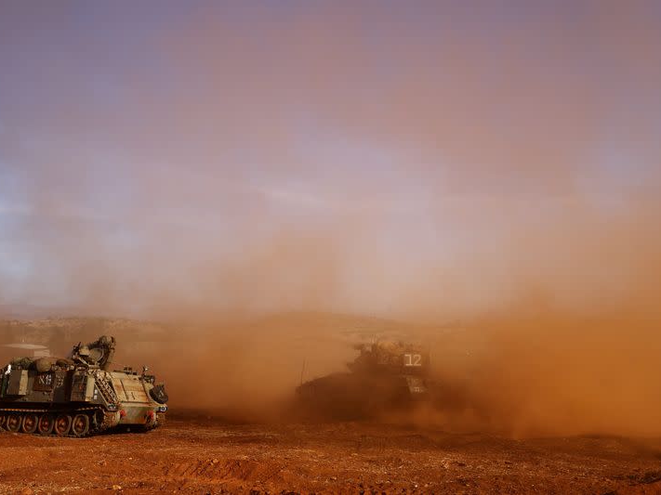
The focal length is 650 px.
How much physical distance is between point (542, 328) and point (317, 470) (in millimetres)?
23079

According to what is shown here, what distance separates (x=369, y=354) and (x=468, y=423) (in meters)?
7.05

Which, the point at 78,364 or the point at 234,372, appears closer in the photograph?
the point at 78,364

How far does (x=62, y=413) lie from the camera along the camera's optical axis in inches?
870

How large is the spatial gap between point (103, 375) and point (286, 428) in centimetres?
704

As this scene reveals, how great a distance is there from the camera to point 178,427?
24834 mm

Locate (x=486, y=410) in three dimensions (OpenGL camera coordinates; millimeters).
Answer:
(6953, -7296, -28948)

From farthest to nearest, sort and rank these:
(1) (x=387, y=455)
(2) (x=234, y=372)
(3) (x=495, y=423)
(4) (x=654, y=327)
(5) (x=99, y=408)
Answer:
(2) (x=234, y=372)
(4) (x=654, y=327)
(3) (x=495, y=423)
(5) (x=99, y=408)
(1) (x=387, y=455)

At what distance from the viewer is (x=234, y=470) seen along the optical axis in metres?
14.3

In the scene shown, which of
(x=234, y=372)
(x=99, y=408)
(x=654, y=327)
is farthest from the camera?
(x=234, y=372)

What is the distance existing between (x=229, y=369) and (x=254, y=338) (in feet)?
71.2

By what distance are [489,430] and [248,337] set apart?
156 ft

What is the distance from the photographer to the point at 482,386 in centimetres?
3177

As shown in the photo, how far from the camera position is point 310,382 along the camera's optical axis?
3414 cm

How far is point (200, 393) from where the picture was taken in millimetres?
42390

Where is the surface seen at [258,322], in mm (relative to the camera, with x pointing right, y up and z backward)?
(-8456, -8900, -76087)

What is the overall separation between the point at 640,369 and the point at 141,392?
22.6 m

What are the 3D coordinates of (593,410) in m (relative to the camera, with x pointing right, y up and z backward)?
(11.09, -6.87, -27.50)

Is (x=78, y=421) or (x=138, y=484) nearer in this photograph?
(x=138, y=484)

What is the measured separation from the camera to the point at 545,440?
72.9 feet

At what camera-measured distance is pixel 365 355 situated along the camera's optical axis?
33419 millimetres

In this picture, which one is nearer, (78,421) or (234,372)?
(78,421)

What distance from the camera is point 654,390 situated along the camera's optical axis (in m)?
29.7
